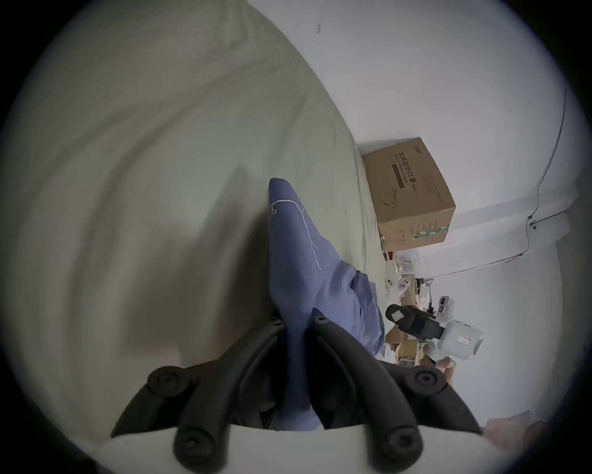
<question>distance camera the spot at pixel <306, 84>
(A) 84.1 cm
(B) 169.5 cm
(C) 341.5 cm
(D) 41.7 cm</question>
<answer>D</answer>
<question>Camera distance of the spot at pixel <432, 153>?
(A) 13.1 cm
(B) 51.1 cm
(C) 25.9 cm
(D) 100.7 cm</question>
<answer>D</answer>
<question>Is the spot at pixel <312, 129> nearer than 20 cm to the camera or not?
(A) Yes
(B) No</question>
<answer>B</answer>
